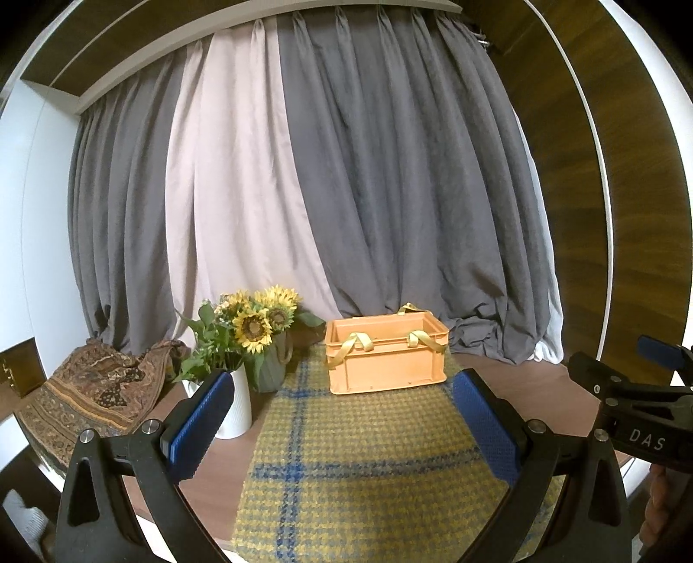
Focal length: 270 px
### Which is closer: pixel <219, 134>, pixel <382, 482>?
Should be pixel <382, 482>.

### If you stretched a string from pixel <304, 70> straight to pixel <219, 134>, how long would it be?
About 32.3 centimeters.

### Tell me the distance from the viewpoint to pixel <303, 323>.
Looks like 70.7 centimeters.

### What distance separates pixel <328, 156> from the camera?
It's roughly 65.0 centimeters from the lens.

